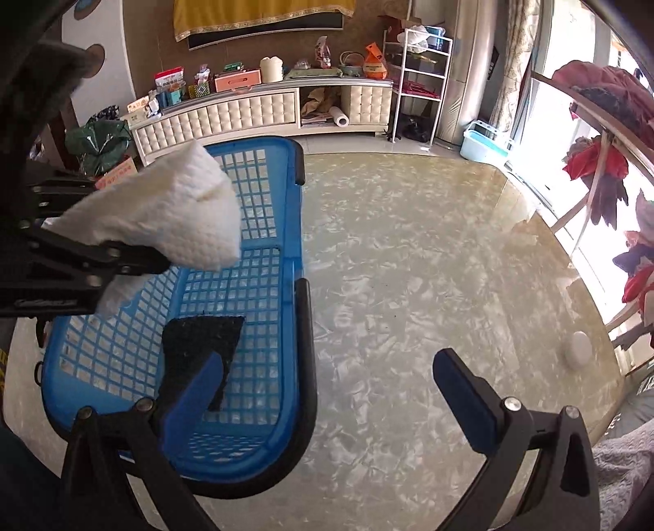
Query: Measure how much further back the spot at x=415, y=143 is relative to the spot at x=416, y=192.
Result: approx. 103 cm
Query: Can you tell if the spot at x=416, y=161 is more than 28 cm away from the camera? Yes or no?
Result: yes
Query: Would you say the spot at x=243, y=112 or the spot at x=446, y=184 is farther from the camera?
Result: the spot at x=243, y=112
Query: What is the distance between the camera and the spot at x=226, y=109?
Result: approx. 111 cm
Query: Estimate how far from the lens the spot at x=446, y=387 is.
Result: approx. 9 cm
